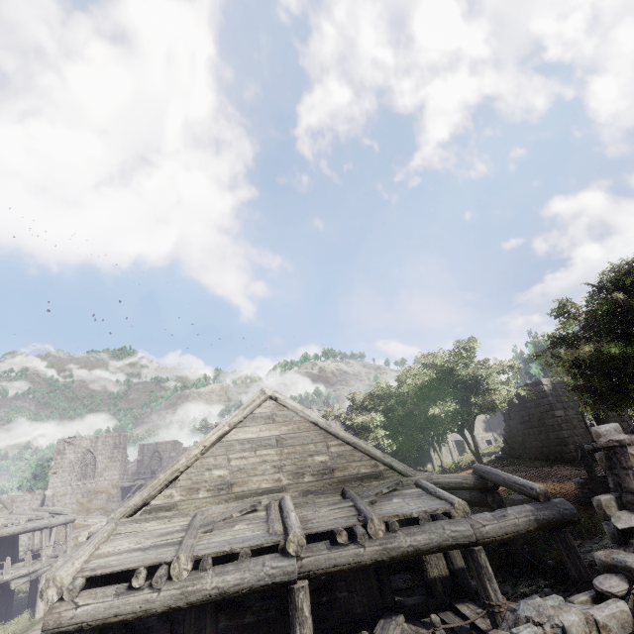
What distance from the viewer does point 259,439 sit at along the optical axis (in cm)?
970

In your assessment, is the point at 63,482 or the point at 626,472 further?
the point at 63,482

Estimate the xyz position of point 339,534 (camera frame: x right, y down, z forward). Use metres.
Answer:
(0.50, 4.84, 7.06)

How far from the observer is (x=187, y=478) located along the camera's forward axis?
9.04m

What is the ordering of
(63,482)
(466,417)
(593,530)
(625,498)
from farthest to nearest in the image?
(63,482) > (466,417) > (593,530) > (625,498)

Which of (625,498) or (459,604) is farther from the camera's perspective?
(459,604)

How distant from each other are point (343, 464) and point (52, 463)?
36.1m

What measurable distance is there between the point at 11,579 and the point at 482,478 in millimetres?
24783

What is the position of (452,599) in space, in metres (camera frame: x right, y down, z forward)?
(3.60, 7.53, 8.45)

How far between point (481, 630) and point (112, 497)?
117 ft

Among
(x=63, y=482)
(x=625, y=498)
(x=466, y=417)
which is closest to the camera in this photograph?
(x=625, y=498)

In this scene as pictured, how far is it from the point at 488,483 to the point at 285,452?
659 centimetres

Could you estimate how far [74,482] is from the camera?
31.3 m

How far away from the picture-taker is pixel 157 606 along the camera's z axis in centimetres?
591

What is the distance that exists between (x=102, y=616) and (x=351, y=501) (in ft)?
18.0

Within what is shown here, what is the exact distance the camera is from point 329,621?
791 cm

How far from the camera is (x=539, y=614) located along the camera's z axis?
502 centimetres

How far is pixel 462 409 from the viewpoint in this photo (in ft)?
66.4

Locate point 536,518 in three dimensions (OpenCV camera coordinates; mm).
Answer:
(5302, 4871, 7660)

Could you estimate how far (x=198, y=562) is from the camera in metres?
8.05

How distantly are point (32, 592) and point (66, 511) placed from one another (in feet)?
15.8

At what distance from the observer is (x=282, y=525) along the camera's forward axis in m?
7.34

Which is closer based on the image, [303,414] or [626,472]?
[626,472]
